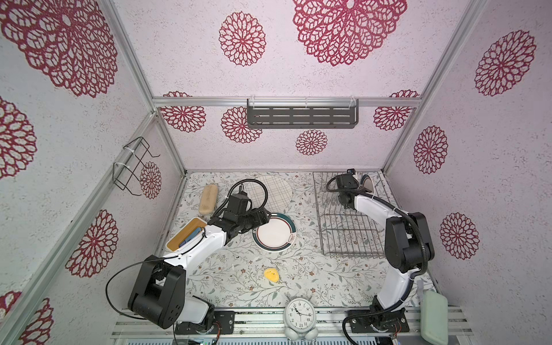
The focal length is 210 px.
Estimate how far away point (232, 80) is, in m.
0.886
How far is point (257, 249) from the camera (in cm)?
93.3
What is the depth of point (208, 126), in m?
1.053
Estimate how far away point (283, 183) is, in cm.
116.9
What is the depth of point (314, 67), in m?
0.852
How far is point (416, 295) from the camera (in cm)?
82.2
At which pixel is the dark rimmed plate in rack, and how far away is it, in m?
(366, 180), 1.048 m
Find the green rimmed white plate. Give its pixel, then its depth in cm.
(272, 243), 93.6 cm
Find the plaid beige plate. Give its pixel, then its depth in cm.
(279, 194), 112.3 cm
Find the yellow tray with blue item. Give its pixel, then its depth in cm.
(195, 223), 95.1 cm
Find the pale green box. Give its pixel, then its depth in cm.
(434, 311), 75.6 cm
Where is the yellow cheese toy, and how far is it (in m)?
(272, 273), 0.844 m
